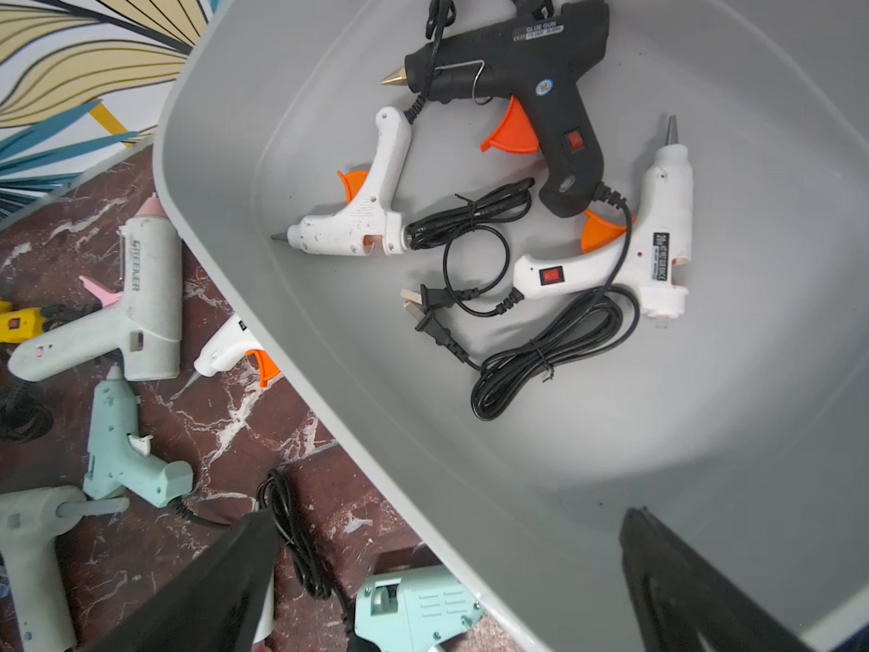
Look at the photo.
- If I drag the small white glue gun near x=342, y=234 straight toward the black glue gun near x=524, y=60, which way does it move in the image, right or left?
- Right
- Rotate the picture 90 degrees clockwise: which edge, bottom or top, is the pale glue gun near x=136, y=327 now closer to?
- Top
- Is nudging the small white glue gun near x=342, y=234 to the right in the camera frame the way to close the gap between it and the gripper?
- Yes
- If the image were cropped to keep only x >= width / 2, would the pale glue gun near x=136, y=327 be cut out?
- Yes
